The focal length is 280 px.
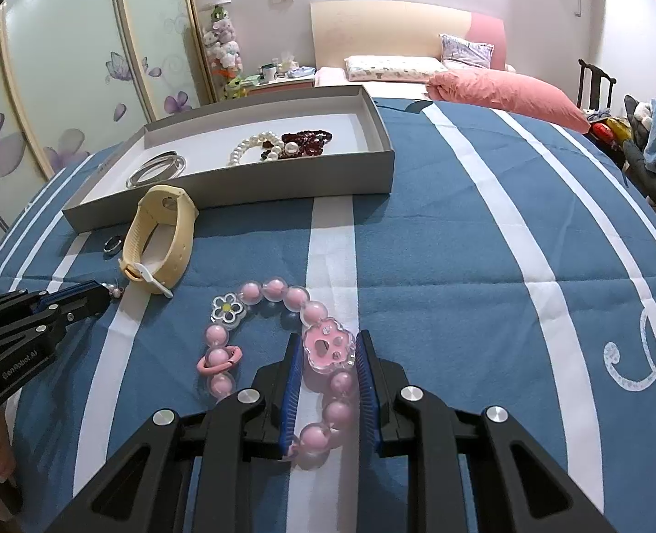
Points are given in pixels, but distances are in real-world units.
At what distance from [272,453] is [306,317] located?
74 millimetres

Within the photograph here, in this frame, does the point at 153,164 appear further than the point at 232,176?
Yes

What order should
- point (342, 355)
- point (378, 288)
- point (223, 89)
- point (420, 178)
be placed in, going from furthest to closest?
point (223, 89) → point (420, 178) → point (378, 288) → point (342, 355)

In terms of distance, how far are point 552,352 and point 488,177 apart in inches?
6.46

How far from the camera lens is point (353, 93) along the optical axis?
31.6 centimetres

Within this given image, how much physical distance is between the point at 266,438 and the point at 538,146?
0.404 metres

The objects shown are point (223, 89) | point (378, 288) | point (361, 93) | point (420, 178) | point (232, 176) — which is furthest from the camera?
point (223, 89)

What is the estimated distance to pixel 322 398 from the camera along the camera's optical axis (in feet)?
0.374

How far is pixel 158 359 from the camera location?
0.426 ft

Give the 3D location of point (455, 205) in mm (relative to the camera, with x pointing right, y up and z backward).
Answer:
(93, 45, -190)

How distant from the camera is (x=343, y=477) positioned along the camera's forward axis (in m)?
0.091

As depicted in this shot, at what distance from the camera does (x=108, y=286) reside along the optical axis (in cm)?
16.4

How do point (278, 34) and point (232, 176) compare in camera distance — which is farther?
point (278, 34)

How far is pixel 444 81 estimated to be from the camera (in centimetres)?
99.8

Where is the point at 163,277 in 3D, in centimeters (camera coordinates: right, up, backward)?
(-9.9, -0.7, -15.0)

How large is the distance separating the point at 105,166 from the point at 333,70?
191.2 cm

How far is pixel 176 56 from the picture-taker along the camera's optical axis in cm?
132.4

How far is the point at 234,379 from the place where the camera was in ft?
0.401

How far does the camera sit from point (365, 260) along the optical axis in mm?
163

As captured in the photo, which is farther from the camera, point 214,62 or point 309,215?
point 214,62

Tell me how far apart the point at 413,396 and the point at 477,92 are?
1.169 meters

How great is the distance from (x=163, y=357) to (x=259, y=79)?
210.8 cm

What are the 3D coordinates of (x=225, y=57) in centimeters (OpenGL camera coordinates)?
(-73.3, 149.9, -152.5)
